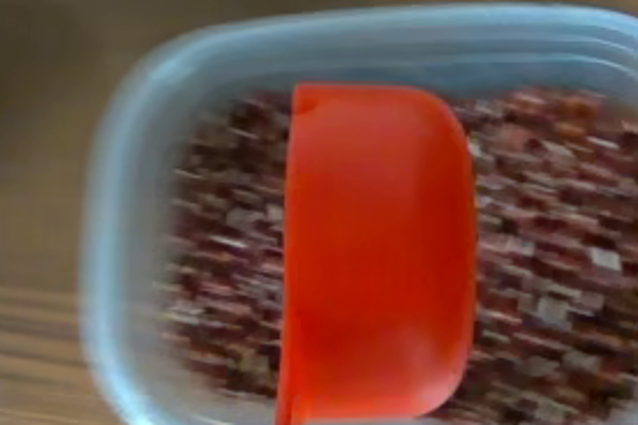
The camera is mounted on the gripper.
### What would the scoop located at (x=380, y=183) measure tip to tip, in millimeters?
50 mm

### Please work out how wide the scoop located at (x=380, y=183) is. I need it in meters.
0.028 m

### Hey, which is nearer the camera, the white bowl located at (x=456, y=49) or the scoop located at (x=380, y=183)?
The scoop

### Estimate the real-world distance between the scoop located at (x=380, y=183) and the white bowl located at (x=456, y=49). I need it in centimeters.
9.2 cm

